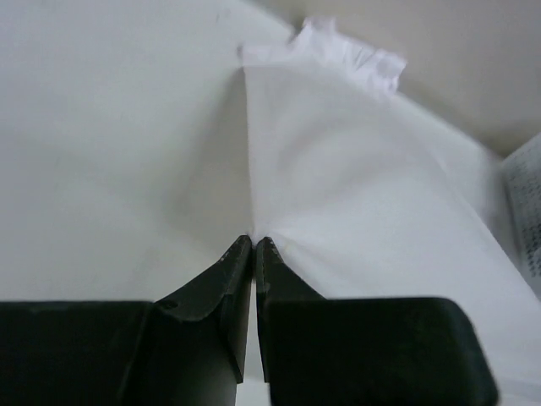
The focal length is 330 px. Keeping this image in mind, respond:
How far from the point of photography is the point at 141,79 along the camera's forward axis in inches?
14.07

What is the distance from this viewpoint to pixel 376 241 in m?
0.444

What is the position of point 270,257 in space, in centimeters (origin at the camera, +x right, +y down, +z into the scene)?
(0.2, 1.7, 11.3)

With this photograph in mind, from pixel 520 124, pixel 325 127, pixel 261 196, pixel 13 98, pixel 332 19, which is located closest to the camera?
pixel 13 98

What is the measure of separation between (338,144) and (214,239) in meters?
0.240

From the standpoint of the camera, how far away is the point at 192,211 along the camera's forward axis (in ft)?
1.101

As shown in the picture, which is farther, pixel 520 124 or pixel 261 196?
pixel 520 124

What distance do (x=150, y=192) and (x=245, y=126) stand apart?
0.148 meters

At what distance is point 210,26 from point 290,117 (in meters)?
0.158

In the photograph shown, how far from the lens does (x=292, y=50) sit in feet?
1.627

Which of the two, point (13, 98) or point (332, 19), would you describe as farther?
point (332, 19)

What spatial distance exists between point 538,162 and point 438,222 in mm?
281

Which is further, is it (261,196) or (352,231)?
(352,231)

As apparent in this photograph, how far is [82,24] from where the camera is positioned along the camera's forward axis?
13.58 inches

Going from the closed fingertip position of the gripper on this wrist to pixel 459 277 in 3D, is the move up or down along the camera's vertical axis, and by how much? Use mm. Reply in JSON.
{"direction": "down", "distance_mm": 88}

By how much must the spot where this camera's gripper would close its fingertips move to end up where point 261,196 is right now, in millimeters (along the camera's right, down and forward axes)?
(2, -29, 231)

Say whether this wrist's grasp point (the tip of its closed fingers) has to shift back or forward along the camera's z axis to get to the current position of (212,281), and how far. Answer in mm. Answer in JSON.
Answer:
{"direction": "back", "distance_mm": 58}

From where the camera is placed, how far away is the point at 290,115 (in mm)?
448

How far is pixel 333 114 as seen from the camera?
490 millimetres

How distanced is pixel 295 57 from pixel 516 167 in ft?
1.677

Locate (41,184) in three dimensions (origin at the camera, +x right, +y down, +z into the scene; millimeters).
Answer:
(-190, -20, 278)

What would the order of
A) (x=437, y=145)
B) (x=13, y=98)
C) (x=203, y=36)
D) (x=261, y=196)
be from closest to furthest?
(x=13, y=98) < (x=261, y=196) < (x=203, y=36) < (x=437, y=145)

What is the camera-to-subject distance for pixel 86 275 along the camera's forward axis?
0.894 feet

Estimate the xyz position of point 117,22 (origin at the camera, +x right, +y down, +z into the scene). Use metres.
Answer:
(-0.164, -0.208, 0.366)

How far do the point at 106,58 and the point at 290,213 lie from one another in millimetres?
261

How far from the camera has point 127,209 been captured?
1.003 ft

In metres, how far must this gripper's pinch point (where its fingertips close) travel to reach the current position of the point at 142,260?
0.184
